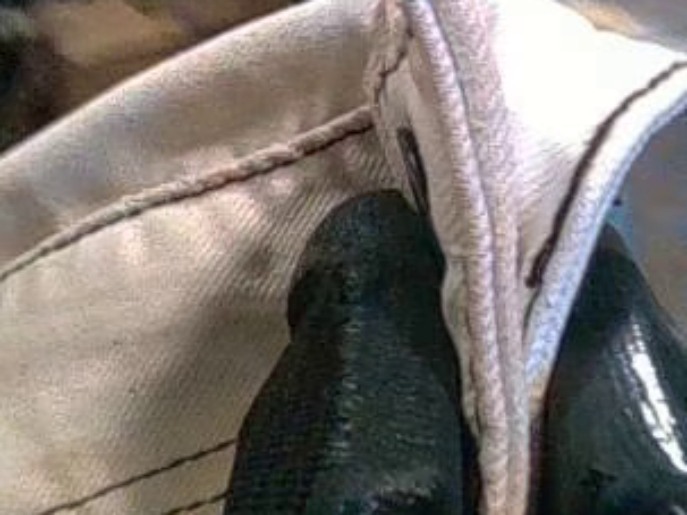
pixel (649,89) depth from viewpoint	76 millimeters
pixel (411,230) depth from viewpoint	76 millimeters
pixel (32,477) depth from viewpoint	116 millimeters
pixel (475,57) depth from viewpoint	72 millimeters
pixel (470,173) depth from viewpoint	68 millimeters
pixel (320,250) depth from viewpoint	75 millimeters
